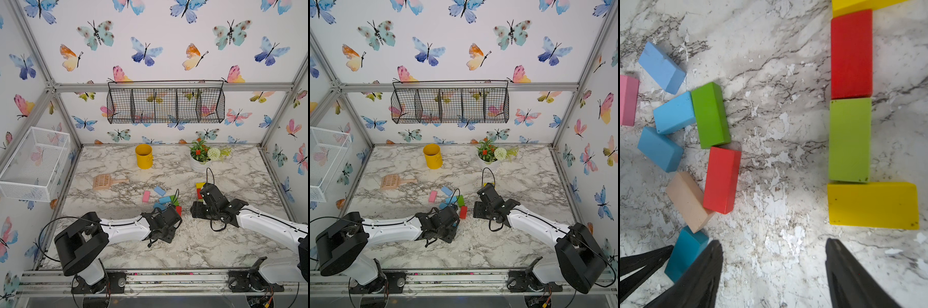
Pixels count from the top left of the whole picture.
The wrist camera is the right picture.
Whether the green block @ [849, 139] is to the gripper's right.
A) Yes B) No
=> A) Yes
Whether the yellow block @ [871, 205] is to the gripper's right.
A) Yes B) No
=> A) Yes
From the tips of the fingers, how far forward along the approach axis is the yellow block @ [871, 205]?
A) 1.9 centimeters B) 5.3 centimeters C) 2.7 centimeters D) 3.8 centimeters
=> D) 3.8 centimeters
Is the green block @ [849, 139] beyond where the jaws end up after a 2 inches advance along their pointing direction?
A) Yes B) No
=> A) Yes
